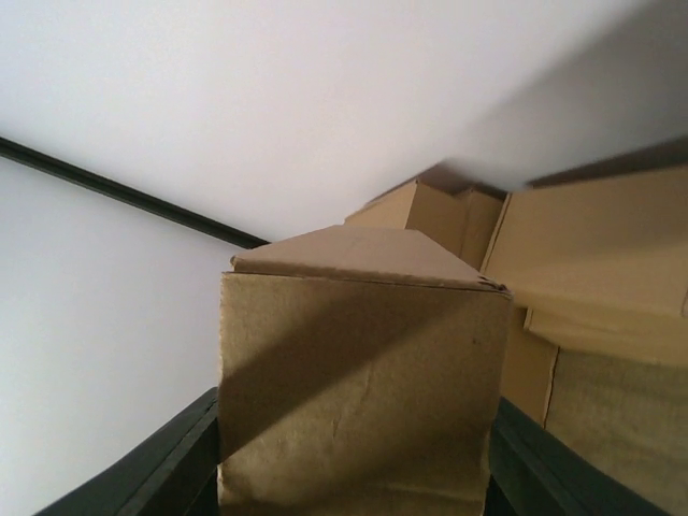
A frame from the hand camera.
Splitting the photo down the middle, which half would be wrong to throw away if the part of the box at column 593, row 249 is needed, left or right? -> right
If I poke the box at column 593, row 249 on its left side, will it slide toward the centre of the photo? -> no
